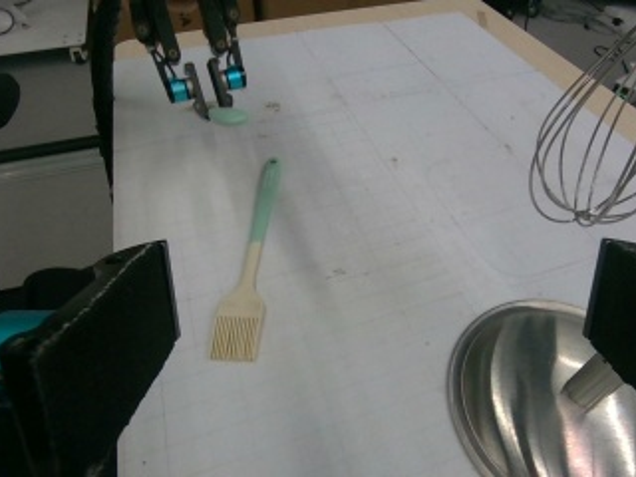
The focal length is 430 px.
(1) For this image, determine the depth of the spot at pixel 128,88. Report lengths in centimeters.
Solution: I'd estimate 51.1 cm.
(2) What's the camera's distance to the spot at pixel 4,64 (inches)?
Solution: That's 72.8 in.
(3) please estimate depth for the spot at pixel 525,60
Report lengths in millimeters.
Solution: The camera is 562 mm from the spot at pixel 525,60.
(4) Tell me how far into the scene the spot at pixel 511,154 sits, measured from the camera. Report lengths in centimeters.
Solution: The spot at pixel 511,154 sits about 42.1 cm away.
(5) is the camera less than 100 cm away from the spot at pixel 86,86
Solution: No.
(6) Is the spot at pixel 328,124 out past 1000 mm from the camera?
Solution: No.
